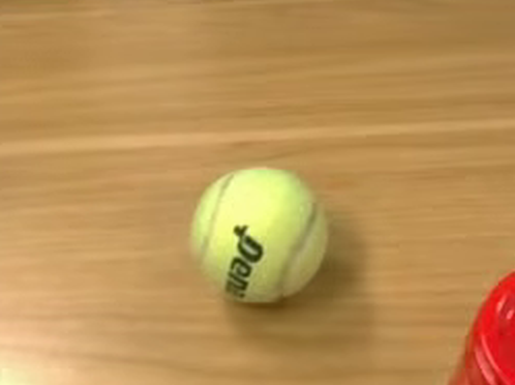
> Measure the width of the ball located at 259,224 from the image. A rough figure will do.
Around 6 cm across.
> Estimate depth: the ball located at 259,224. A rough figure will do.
Around 36 cm.
